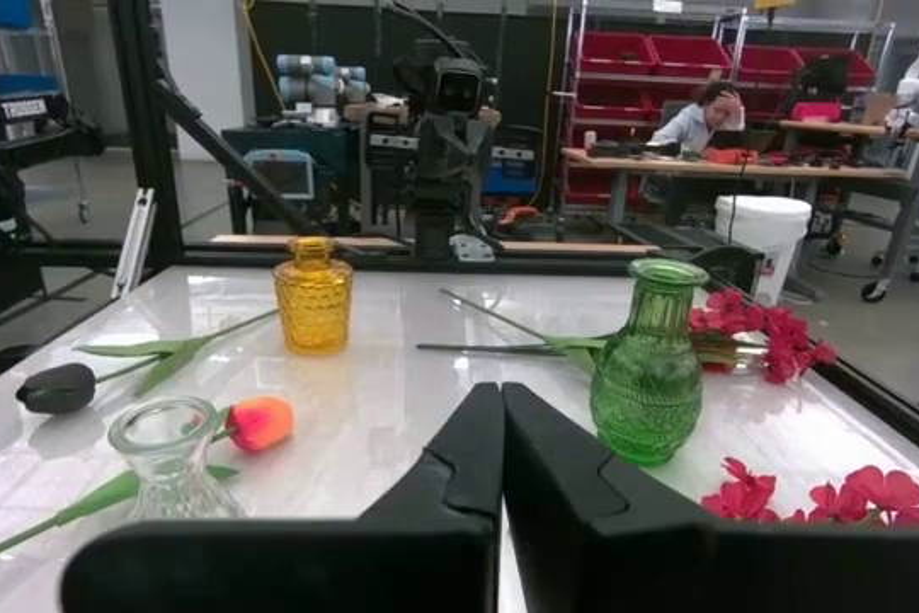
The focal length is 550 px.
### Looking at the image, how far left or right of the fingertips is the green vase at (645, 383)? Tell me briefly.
11.3 centimeters to the right, more or less.

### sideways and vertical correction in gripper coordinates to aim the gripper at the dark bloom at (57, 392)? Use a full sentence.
It's 28.8 centimeters to the left and 13.3 centimeters down in the gripper's frame.

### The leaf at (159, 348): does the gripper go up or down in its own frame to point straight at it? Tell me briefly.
The gripper should go down.

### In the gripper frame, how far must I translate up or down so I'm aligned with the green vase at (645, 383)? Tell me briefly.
You'd move 11.1 centimeters down.

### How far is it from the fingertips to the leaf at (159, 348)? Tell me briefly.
roughly 43.7 centimeters

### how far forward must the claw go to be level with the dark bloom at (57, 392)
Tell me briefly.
Still 24.0 centimeters.

